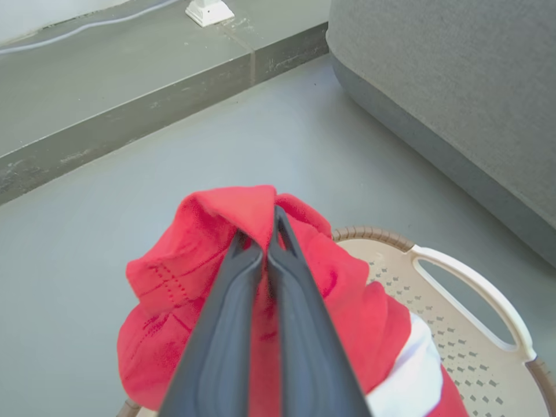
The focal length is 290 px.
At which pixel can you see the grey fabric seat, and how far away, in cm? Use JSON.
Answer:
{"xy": [492, 87], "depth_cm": 29.4}

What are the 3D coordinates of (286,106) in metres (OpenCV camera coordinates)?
(0.016, -0.193, 0.528)

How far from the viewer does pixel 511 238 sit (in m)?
0.429

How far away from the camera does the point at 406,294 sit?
0.276 meters

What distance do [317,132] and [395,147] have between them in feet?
0.440

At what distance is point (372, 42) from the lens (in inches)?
14.72

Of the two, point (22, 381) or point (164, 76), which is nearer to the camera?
point (22, 381)

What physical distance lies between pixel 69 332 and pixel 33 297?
71mm

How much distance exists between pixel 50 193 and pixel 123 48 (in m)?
0.285

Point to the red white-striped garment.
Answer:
(162, 302)

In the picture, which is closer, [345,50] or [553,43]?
[553,43]

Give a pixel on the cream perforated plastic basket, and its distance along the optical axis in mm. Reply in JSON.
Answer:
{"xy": [463, 341], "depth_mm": 261}

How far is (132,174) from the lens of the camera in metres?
0.425

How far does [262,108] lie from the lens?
20.49 inches

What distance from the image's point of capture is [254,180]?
1.441 feet

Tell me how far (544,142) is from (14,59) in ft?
2.526

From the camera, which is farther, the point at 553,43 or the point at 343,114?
the point at 343,114

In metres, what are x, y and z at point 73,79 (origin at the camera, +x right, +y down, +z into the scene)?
(-0.335, -0.213, 0.421)

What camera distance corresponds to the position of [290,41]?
1.727 ft

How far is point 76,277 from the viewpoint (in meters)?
0.343
